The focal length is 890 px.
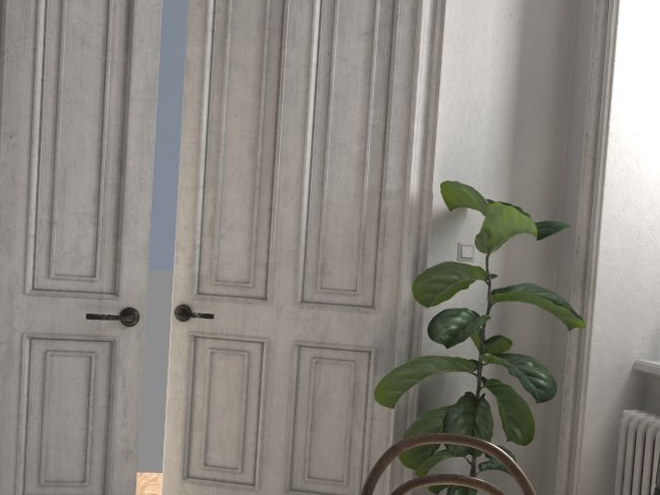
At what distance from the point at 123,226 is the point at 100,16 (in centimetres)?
85

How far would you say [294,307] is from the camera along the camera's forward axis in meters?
3.96

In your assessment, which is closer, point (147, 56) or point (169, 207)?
point (147, 56)

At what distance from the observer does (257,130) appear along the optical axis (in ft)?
13.2

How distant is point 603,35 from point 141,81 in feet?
6.21

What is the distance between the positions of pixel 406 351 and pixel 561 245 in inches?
33.0

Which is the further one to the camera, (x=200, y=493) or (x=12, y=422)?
(x=200, y=493)

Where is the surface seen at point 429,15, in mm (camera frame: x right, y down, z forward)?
(424, -986, 3870)

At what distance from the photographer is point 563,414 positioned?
12.3 feet

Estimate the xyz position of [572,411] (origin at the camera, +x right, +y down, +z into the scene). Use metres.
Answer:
(1.02, 0.69, 3.71)

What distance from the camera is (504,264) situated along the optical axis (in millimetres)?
3952

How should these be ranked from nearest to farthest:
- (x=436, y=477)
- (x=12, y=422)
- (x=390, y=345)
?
(x=436, y=477), (x=12, y=422), (x=390, y=345)

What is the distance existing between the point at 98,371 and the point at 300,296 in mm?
933

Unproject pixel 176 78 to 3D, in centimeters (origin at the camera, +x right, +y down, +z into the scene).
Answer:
(-738, -807, 4314)

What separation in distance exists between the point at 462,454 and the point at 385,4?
1943mm

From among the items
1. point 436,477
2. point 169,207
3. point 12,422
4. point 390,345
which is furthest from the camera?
point 169,207

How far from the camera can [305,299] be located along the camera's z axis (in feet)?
13.0

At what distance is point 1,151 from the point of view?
353 cm

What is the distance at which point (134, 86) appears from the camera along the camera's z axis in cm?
365

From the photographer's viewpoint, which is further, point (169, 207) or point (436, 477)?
point (169, 207)

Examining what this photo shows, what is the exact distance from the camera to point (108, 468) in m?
3.63

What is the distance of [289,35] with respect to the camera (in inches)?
157

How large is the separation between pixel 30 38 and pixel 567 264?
95.2 inches
